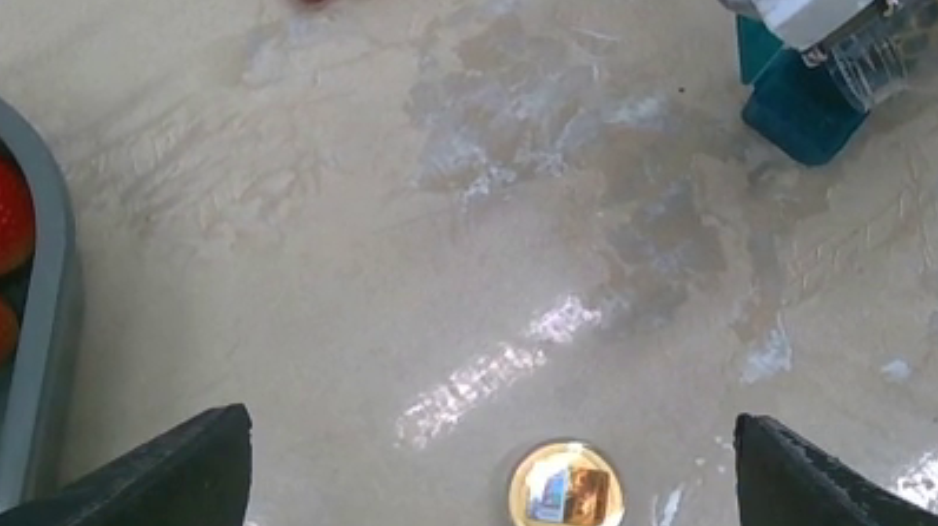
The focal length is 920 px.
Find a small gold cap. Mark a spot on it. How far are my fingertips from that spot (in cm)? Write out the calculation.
Where the fingertips would meet: pixel (489, 433), depth ≈ 14.8 cm
Small gold cap: pixel (564, 487), depth ≈ 29.6 cm
Ahead = object depth - fingertip depth = 29.6 - 14.8 = 14.8 cm
Right of the fingertips ≈ 1.6 cm
Down from the fingertips ≈ 4.2 cm
Straight-line distance = sqrt(ahead^2 + right^2 + down^2) = sqrt(14.8^2 + 1.6^2 + 4.2^2) = 15.5 cm
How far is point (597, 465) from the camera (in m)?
0.299
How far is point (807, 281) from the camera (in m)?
0.337
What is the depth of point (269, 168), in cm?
33.5
